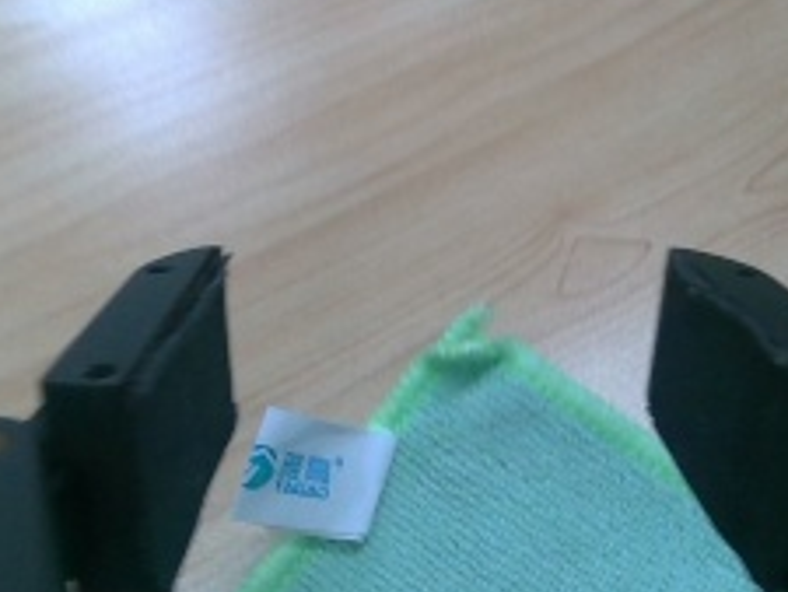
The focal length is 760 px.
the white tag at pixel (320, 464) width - 3 centimetres
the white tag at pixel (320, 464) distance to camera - 16 centimetres
